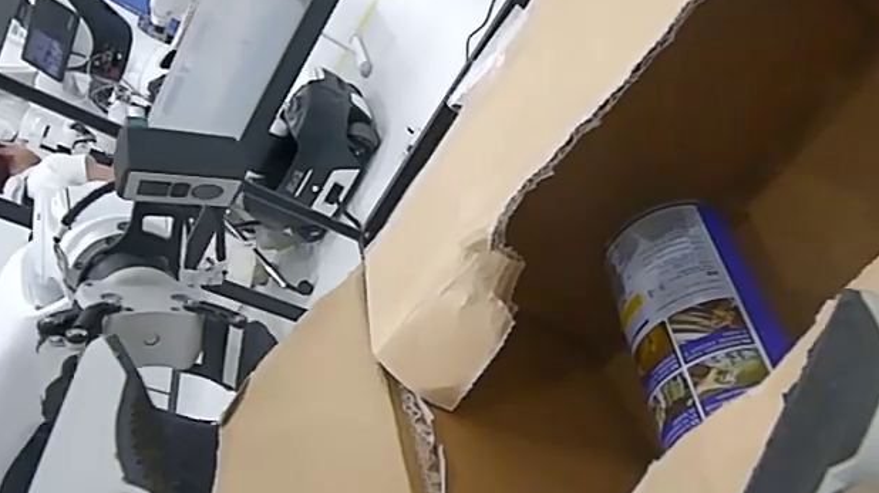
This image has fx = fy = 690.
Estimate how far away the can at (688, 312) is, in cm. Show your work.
True span ≈ 6.1 cm
Edge pixels: (627, 346), (752, 278)
Span in pixels = √((752 - 627)² + (346 - 278)²) = 142 px
Depth = focal length · true span / span in pixels = 690 · 6.1 / 142 = 29.6 cm
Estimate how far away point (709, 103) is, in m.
0.325
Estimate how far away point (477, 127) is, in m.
0.281
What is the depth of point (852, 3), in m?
0.310
